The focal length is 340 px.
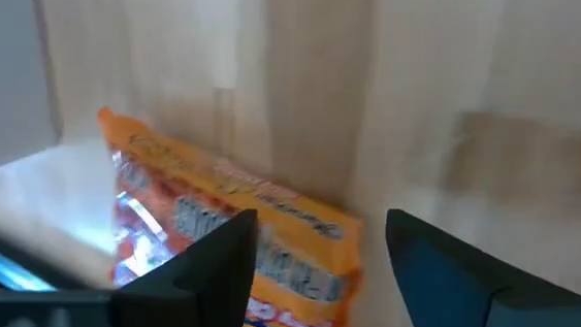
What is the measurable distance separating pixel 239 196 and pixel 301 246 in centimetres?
3.0

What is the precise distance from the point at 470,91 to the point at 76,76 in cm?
19.4

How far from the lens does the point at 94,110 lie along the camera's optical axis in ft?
0.618

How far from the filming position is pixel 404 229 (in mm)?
92

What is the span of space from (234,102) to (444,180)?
0.292 ft

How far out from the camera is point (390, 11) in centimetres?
10.7

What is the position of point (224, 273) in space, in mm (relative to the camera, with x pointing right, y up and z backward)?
(-14, -23, -69)

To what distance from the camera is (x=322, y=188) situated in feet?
0.455

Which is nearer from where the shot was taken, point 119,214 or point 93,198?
point 119,214

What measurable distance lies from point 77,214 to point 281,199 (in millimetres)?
179

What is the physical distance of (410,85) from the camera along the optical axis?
111 millimetres

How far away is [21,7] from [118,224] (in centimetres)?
13.0

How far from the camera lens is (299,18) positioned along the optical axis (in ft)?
0.397

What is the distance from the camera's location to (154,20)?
0.493ft

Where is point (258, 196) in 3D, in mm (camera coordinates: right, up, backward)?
(-12, -12, -123)

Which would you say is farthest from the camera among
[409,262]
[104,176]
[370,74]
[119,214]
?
[104,176]

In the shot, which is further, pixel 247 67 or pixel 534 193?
pixel 247 67

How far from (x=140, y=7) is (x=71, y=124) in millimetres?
94

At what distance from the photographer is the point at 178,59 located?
0.497ft

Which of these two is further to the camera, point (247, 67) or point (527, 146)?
point (247, 67)

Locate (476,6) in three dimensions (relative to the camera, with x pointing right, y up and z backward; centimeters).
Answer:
(5.4, 4.6, -9.7)

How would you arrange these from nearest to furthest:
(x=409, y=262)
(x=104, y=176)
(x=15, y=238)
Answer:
(x=409, y=262) → (x=104, y=176) → (x=15, y=238)

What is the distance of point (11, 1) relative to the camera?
0.177 metres
